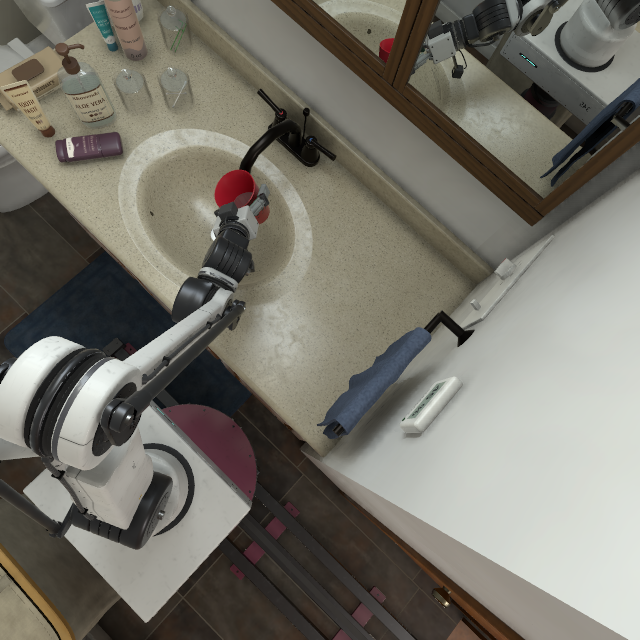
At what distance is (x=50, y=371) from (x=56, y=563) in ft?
3.720

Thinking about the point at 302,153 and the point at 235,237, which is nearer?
the point at 235,237

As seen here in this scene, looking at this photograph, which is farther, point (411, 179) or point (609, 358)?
point (411, 179)

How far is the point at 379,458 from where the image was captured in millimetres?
621

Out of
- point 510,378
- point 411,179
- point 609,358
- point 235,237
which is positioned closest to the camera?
point 609,358

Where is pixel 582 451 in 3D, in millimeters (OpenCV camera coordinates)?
(141, 70, 251)

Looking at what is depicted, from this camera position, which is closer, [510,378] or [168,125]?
[510,378]

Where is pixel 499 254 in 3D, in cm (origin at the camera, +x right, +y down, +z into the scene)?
(40.6, -14.8, 106.0)

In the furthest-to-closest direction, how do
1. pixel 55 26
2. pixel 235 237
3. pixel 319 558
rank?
1. pixel 319 558
2. pixel 55 26
3. pixel 235 237

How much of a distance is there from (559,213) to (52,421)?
847 millimetres

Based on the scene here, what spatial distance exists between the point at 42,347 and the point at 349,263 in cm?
81.2

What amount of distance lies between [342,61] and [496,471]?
0.854 metres

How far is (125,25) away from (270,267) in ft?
2.203

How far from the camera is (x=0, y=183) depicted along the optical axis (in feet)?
6.058

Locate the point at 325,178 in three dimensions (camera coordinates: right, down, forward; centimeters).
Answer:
(1.4, -36.7, 121.7)

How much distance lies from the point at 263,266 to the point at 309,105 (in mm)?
417

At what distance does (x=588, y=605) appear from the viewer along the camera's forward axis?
6.79 inches

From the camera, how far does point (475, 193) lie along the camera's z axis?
38.17 inches

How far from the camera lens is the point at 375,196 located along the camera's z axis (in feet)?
4.001

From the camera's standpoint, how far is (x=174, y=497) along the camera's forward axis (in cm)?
91.8

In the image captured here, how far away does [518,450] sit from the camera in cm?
31.3

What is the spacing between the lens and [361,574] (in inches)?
70.09

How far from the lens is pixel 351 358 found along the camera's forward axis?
3.653 feet
